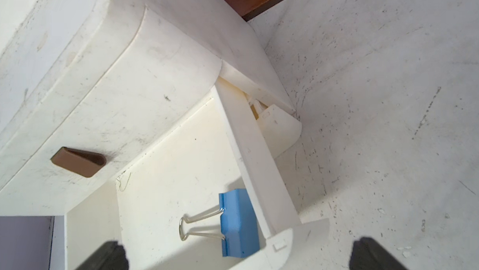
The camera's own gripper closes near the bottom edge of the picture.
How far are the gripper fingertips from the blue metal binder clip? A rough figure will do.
14 cm

